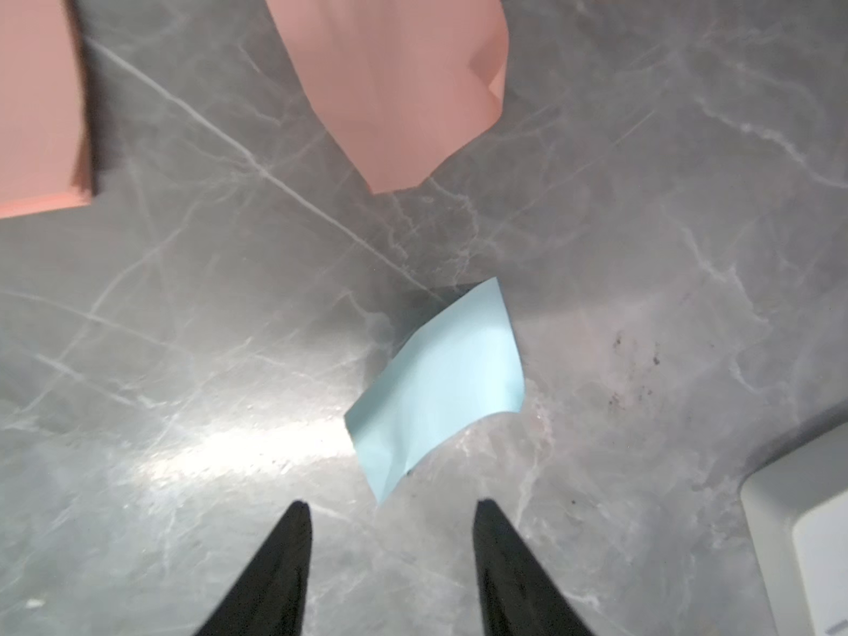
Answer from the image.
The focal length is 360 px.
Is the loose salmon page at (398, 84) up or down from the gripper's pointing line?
up
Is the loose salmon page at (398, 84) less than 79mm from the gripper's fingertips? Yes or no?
no
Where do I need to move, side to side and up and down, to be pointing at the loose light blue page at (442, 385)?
right by 22mm, then up by 3mm
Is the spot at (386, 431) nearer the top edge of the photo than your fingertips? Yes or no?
yes
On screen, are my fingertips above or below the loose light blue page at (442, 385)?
below
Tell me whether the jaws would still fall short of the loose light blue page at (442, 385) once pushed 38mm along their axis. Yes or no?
yes
